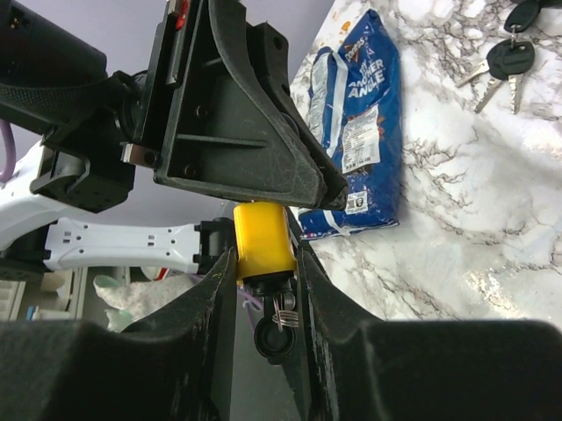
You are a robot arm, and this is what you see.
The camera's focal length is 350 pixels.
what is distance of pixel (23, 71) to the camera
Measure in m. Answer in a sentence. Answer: Pixel (23, 71) is at a depth of 0.177 m.
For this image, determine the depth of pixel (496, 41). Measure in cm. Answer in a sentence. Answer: Pixel (496, 41) lies at roughly 34.5 cm from the camera.
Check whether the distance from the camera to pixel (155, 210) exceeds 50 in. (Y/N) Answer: N.
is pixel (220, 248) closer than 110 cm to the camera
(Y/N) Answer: Y.
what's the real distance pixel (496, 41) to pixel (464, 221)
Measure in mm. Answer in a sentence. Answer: Between pixel (496, 41) and pixel (464, 221), the distance is 186 mm.
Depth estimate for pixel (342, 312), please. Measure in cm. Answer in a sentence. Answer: The camera sees pixel (342, 312) at a depth of 8.1 cm.
